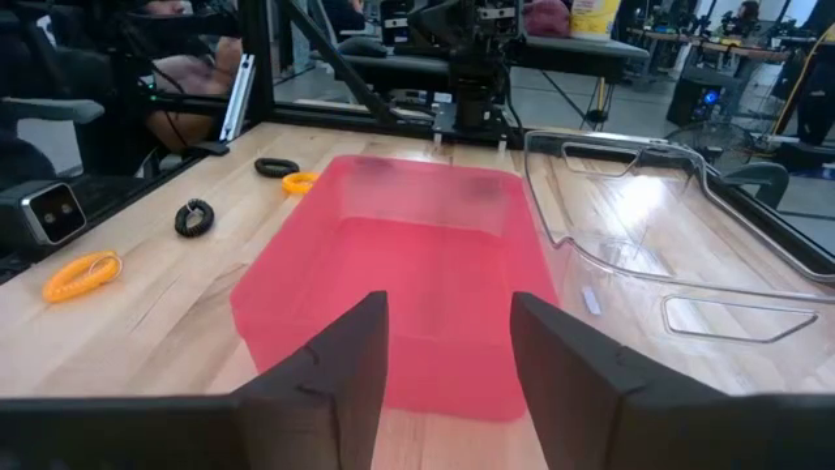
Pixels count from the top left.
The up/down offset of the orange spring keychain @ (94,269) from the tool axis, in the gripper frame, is 9.1 centimetres down.
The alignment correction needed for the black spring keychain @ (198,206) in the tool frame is 23.3 centimetres to the left and 6.8 centimetres down.
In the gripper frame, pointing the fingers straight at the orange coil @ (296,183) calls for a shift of 15.1 centimetres to the left and 6.2 centimetres down.
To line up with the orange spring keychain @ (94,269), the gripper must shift left.
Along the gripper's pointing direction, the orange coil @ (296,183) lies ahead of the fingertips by 40.1 centimetres.
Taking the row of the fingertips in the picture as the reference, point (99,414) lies below it.
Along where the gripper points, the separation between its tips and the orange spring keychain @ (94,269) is 21.9 centimetres.
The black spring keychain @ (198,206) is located 40.4 centimetres from the end effector's fingertips.
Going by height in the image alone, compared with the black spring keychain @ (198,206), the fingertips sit lower.
